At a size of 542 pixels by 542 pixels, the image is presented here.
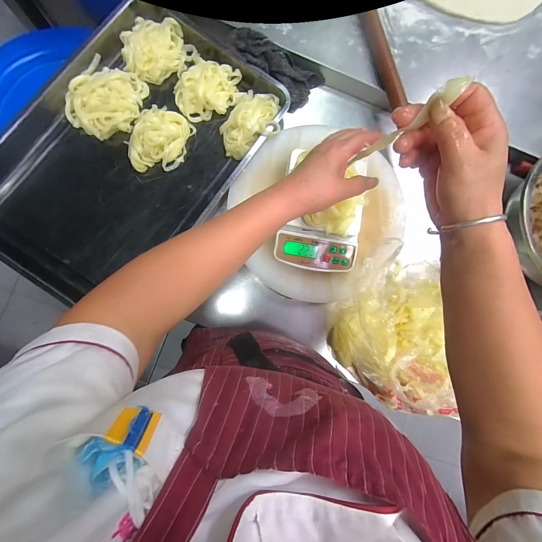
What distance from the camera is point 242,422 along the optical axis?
7.93 inches

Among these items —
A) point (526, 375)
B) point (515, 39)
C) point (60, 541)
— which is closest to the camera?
point (60, 541)

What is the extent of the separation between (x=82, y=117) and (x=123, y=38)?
0.595 ft

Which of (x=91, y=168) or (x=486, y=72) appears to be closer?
(x=91, y=168)

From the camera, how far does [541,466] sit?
219 mm

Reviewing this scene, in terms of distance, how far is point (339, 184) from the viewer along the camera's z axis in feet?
1.02

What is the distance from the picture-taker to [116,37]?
55.4cm

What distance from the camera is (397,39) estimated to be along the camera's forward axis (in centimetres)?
59.6

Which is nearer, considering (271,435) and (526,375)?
(271,435)

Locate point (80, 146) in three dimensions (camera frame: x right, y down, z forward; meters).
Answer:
(-0.373, -0.245, 0.538)

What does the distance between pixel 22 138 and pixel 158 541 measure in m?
0.68

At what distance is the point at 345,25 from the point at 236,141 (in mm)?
337

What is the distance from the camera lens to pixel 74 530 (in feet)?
0.38

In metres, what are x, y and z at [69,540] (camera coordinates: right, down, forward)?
(-0.083, 0.111, 0.113)

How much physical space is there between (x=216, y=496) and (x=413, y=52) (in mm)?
820

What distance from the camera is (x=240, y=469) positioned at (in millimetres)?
172

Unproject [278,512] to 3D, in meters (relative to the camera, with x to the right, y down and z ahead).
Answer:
(0.004, 0.146, 0.165)

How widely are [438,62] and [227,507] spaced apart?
2.772 feet

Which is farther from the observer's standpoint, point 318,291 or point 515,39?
point 515,39

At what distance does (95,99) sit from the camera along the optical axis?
536 millimetres

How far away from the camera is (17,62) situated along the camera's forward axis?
2.353 feet

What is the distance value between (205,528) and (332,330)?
44.2 cm

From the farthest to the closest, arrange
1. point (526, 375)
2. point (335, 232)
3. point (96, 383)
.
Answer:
point (335, 232)
point (526, 375)
point (96, 383)
